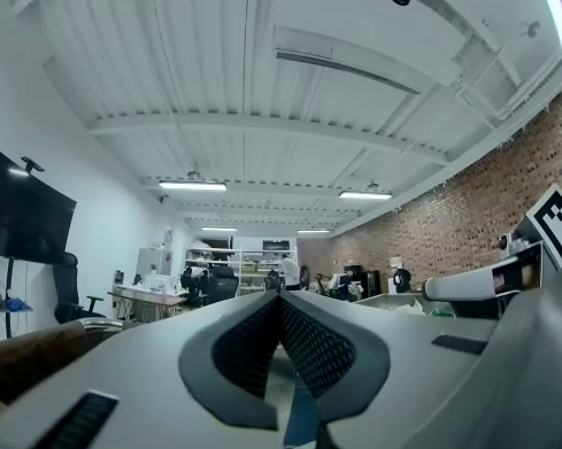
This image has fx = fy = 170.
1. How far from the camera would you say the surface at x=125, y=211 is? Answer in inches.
roughly 98.8 inches
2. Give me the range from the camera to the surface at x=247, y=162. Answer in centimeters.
roughly 287.0 centimeters
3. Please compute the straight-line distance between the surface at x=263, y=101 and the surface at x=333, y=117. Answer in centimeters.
roughly 92.8 centimeters
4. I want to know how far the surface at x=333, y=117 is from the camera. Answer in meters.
roughly 1.939 meters
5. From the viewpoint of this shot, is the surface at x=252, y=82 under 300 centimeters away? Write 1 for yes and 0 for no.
1
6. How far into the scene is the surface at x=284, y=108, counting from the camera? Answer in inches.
roughly 70.1 inches
